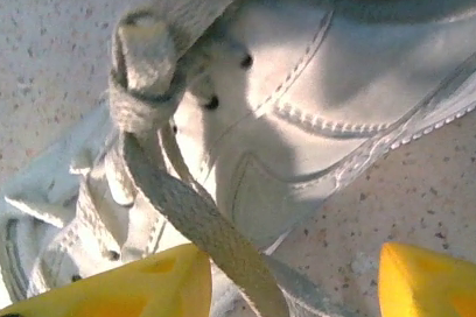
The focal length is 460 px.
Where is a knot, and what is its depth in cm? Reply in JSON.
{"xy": [147, 86], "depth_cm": 8.1}
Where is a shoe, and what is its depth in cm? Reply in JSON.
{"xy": [385, 15], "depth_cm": 9.9}
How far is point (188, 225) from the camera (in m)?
0.085
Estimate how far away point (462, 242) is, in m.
0.172
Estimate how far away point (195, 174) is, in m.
0.105
